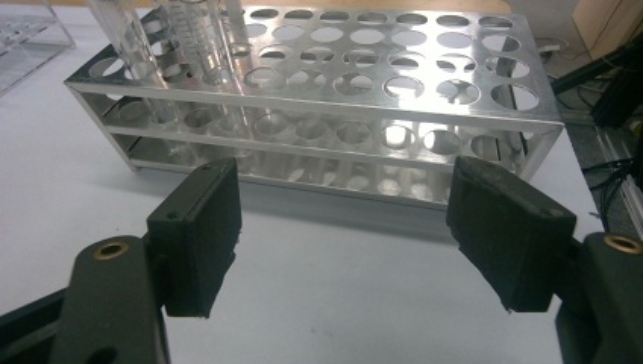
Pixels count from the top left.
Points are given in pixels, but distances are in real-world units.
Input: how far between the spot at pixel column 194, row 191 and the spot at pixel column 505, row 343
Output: 0.151 m
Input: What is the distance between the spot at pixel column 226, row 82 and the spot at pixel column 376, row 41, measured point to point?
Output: 0.088 m
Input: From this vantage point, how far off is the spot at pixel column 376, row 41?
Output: 0.189 m
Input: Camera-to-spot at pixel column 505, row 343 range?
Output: 0.149 m
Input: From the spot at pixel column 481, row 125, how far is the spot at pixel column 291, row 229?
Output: 0.115 m
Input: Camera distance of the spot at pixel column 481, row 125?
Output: 0.139 m
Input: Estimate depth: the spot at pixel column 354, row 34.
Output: 0.192 m
